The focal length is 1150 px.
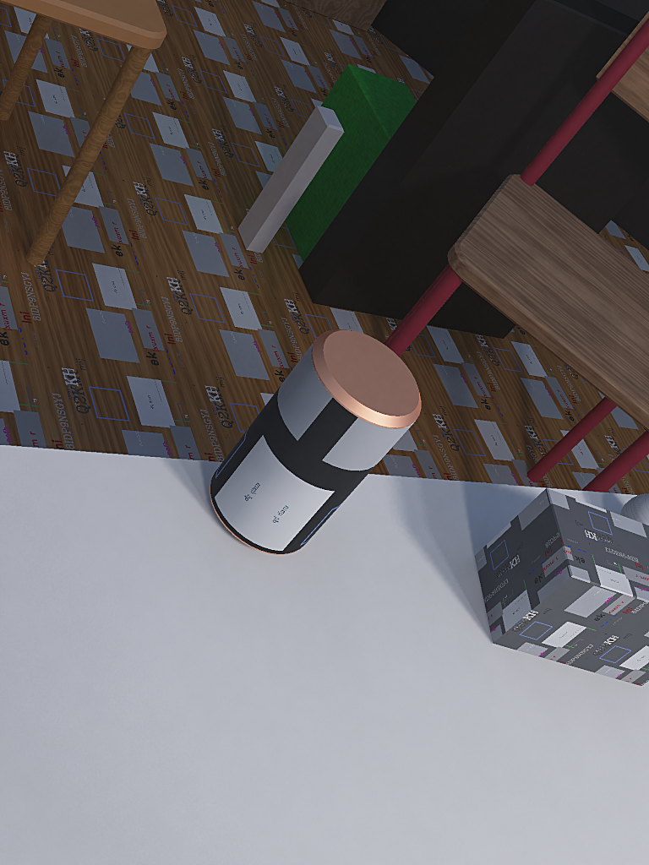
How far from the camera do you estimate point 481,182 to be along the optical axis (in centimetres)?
212.2

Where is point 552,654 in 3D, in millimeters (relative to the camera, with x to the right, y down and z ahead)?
(140, 136, 707)

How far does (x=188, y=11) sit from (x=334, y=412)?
2.46 metres

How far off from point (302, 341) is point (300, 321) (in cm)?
5.8

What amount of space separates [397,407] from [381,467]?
4.757ft

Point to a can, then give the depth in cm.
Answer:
(314, 441), 58.0 cm

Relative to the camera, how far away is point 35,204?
198.5 cm

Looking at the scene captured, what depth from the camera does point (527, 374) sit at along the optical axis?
2.52 meters

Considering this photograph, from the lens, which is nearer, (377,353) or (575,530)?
(377,353)

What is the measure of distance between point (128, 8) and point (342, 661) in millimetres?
1260

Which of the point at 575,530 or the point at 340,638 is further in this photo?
the point at 575,530

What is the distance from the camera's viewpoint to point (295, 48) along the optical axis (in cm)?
297.6

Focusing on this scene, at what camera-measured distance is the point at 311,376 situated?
57.3 cm

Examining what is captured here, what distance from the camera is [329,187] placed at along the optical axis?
226.8cm

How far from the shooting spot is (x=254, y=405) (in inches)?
76.72

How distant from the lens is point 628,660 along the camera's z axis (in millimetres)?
719

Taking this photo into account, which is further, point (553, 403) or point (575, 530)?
point (553, 403)

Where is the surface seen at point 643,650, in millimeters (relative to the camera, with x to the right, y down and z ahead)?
(197, 135, 711)
